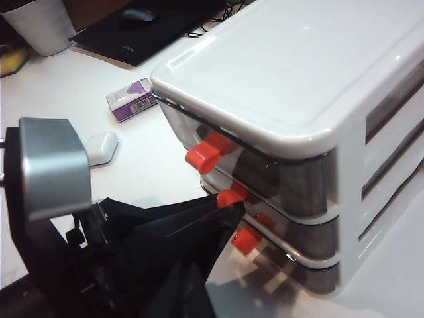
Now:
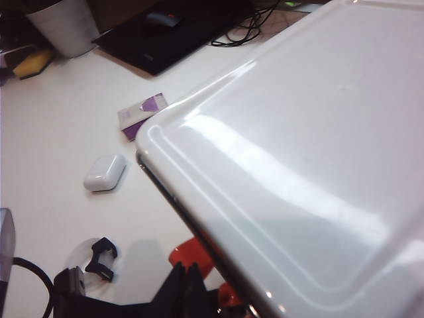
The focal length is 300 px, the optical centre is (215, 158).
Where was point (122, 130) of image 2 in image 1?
[112, 112]
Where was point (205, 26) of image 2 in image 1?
[181, 20]
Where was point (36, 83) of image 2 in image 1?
[15, 81]
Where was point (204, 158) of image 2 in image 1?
[210, 78]
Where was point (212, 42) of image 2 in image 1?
[189, 34]
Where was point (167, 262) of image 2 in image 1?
hidden
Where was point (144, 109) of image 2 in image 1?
[131, 92]
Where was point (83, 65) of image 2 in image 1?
[61, 62]
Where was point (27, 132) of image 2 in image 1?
[12, 124]
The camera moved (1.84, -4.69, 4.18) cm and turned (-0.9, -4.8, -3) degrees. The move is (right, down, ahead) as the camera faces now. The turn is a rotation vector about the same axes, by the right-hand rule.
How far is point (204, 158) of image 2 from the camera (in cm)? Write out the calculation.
In image 1: (210, 78)
Lens distortion: small
Without the rotation = (210, 78) rotated by (0.9, 4.8, 3) degrees = (240, 73)
Disparity in y = 73 − 158 = -85 px
Pixels from centre = 73 − 158 = -85 px
Depth = (focal length × move down − pixels from centre × move ahead) ÷ disparity = (300 × (-4.69) − (-85) × 4.18) ÷ (-85) = (-1407 − (-355.3)) ÷ (-85) = -1051.7 ÷ (-85) = 12.4 cm
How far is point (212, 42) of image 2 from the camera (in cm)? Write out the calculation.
In image 1: (189, 34)
Lens distortion: small
Without the rotation = (189, 34) rotated by (0.9, 4.8, 3) degrees = (221, 28)
Disparity in y = 28 − 42 = -14 px
Pixels from centre = 28 − 158 = -130 px
Depth = (focal length × move down − pixels from centre × move ahead) ÷ disparity = (300 × (-4.69) − (-130) × 4.18) ÷ (-14) = (-1407 − (-543.4)) ÷ (-14) = -863.6 ÷ (-14) = 61.7 cm
